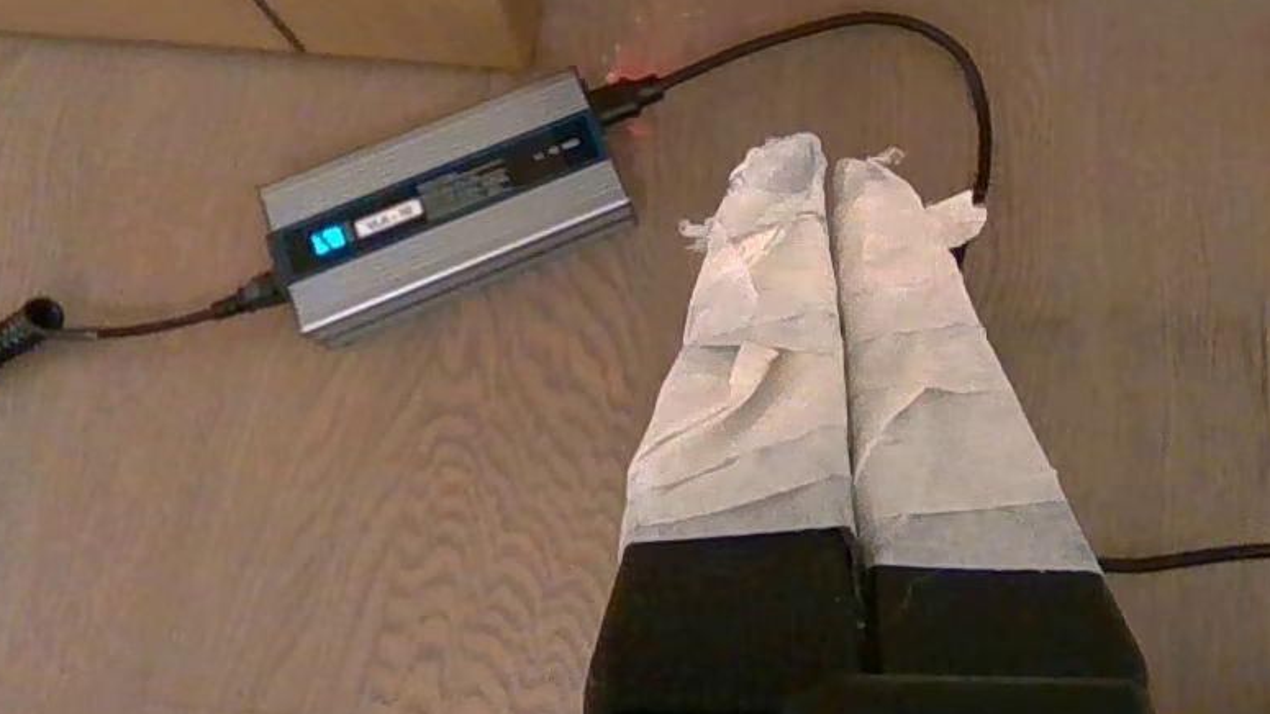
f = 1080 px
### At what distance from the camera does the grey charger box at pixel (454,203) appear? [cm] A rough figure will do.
71

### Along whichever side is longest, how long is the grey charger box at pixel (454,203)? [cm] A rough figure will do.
23

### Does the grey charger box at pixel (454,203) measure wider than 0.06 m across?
yes

